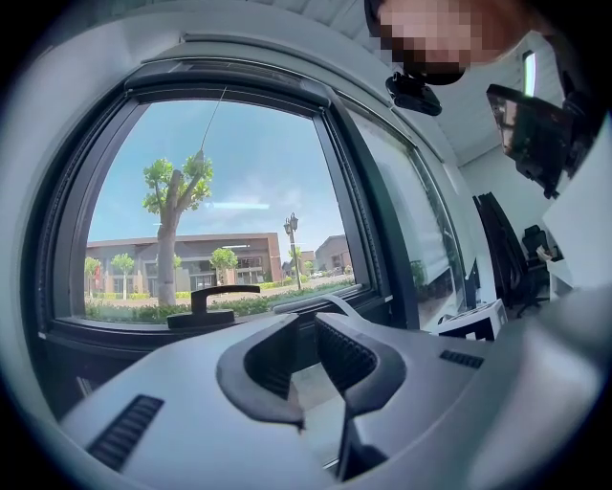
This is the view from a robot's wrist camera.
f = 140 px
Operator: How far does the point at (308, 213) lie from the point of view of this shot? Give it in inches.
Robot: 16.0 in.
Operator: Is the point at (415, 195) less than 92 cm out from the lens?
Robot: No.
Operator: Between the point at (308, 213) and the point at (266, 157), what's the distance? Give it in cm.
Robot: 22.0 cm.
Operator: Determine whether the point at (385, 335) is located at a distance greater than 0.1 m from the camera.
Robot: No.
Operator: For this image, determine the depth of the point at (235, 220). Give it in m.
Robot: 0.315 m.
